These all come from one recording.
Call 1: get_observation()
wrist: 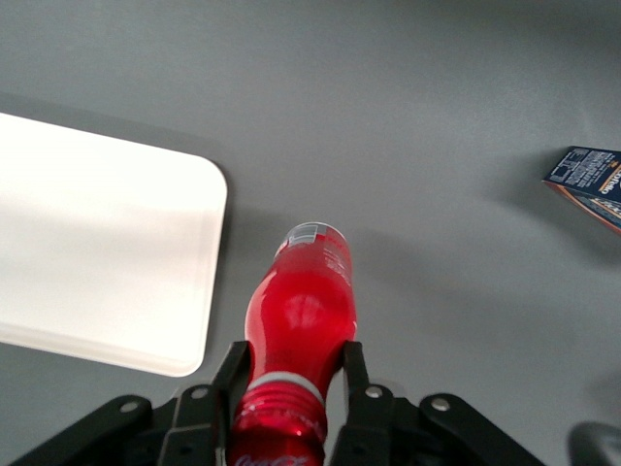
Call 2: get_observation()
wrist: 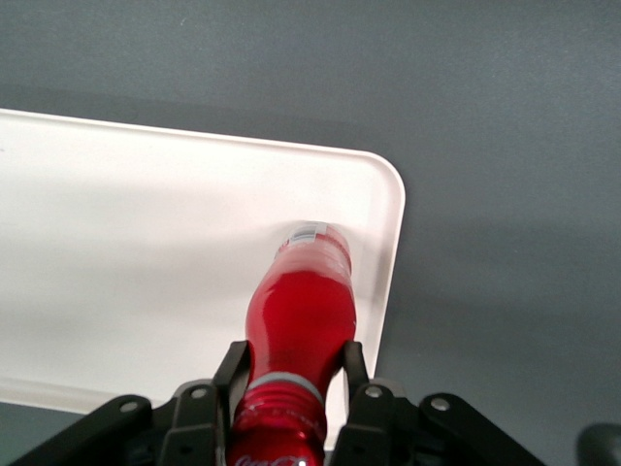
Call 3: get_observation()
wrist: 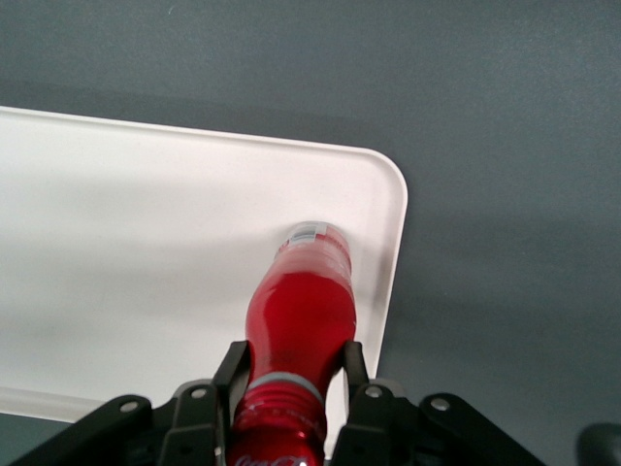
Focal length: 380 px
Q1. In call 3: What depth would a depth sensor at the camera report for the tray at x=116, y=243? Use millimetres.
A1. It's roughly 297 mm from the lens.

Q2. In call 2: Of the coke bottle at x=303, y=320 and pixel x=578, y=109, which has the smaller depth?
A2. Should be the coke bottle at x=303, y=320.

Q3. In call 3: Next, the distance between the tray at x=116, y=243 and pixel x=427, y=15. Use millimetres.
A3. Roughly 282 mm.

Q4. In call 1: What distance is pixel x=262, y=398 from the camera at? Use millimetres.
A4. Somewhere near 110 mm.

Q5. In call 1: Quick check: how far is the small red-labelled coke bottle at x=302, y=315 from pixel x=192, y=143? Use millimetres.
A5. They're about 293 mm apart.

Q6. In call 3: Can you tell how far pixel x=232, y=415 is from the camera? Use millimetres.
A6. 124 mm.

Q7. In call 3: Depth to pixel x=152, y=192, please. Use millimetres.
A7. I'd estimate 285 mm.

